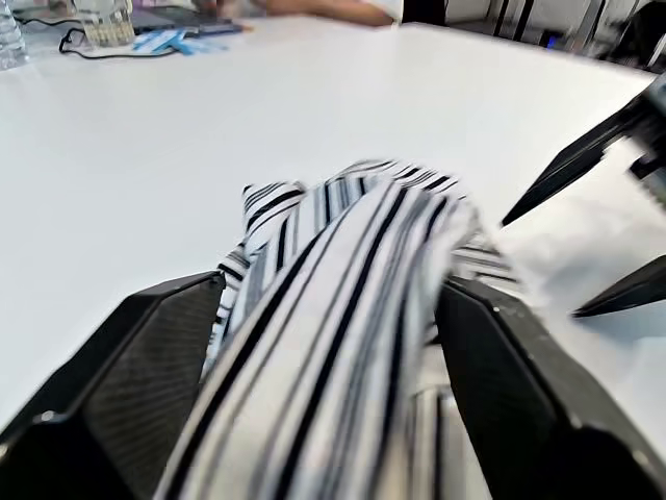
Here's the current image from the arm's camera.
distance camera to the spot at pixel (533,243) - 20.7 centimetres
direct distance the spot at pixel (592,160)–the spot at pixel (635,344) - 9.6 centimetres
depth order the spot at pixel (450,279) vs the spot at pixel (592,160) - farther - the spot at pixel (592,160)
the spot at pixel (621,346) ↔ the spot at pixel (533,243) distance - 7.8 centimetres
